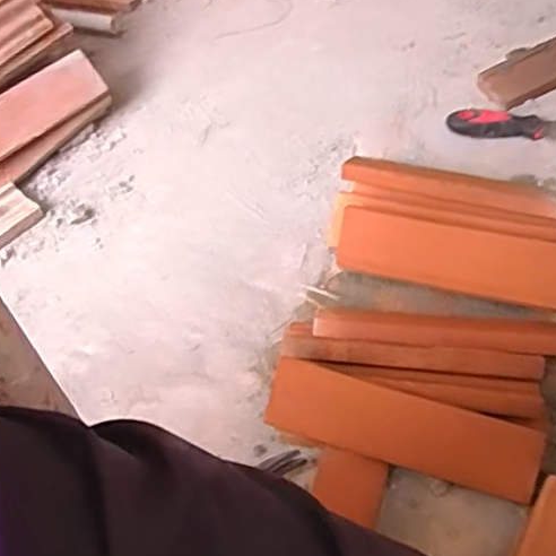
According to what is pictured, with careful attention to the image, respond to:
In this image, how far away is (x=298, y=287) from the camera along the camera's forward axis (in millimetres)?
736

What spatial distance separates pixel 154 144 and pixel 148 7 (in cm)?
34.3

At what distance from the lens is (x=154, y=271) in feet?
2.564

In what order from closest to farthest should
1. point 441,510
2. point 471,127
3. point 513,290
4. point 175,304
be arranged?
point 441,510, point 513,290, point 175,304, point 471,127

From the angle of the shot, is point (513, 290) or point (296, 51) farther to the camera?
point (296, 51)

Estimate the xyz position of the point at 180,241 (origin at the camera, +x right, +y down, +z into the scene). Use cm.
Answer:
(-11.3, -4.0, 80.2)

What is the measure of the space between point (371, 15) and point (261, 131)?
30.3 cm

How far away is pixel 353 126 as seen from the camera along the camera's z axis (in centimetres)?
89.6

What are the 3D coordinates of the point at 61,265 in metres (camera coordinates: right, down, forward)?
(-0.253, -0.012, 0.806)

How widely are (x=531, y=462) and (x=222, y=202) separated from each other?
0.469 m

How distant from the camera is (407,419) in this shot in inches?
22.04

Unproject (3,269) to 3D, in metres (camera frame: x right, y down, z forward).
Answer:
(-0.320, -0.007, 0.804)

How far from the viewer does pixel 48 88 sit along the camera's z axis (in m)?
0.881

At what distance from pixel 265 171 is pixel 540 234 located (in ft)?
1.133

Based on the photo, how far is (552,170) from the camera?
31.67 inches

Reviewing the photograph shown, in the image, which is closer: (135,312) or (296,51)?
(135,312)

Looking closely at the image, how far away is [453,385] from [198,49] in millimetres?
700

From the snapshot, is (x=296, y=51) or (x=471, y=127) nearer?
(x=471, y=127)

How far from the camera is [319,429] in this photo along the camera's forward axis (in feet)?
1.881

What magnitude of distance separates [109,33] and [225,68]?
20.5 cm

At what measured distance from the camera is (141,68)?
105.8 centimetres

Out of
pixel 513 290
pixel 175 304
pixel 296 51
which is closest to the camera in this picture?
pixel 513 290

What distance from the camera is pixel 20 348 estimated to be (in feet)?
0.658
